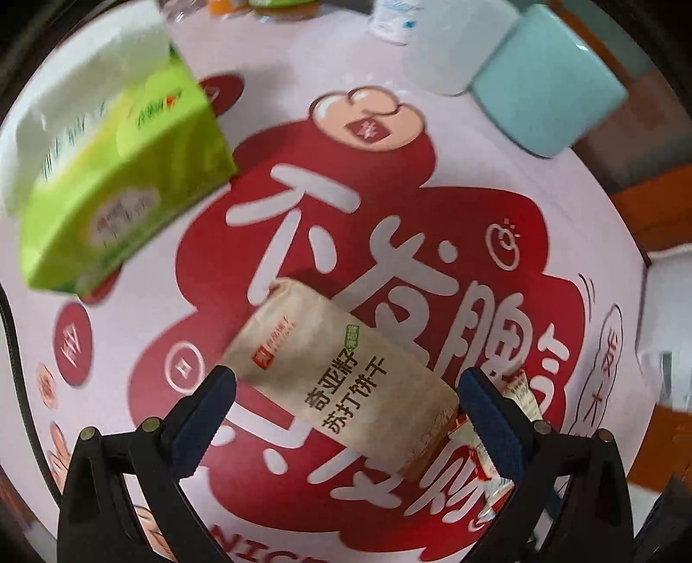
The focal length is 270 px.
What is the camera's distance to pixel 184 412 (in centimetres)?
7.2

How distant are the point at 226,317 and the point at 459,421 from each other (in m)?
0.15

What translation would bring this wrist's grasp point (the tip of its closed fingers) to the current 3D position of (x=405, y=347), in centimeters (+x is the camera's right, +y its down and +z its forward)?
(3.4, -0.5, 1.0)

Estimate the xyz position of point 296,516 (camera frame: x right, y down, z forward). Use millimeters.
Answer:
(-30, 141, 123)

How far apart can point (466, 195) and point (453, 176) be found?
15 millimetres

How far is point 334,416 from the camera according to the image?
120 mm

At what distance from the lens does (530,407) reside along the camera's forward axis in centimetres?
13.1

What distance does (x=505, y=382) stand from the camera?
0.15m

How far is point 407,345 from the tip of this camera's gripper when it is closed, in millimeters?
37

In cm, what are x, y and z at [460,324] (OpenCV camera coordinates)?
(6.9, 1.9, 14.7)

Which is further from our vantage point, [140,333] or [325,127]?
[325,127]

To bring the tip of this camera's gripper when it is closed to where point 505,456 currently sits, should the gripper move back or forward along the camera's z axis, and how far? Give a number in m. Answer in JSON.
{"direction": "back", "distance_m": 0.068}

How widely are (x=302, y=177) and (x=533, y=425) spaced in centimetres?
16.0

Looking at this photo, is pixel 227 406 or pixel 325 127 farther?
pixel 325 127

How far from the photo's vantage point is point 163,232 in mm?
127

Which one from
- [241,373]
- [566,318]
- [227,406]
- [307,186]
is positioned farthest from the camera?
[566,318]

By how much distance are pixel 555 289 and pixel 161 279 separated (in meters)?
0.27

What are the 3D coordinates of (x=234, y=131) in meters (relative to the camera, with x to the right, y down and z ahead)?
(-0.070, -0.104, 0.138)

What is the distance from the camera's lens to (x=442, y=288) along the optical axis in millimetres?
147

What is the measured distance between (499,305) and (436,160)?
0.10 m

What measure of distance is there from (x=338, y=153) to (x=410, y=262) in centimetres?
7.9

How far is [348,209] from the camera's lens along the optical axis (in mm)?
143

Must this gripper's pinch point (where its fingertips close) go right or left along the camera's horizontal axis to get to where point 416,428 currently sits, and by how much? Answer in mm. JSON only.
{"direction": "right", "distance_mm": 38}

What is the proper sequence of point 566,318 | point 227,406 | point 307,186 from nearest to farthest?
point 227,406
point 307,186
point 566,318

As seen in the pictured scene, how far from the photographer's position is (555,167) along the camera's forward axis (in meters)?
0.18

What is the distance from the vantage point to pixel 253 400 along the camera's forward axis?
128 mm
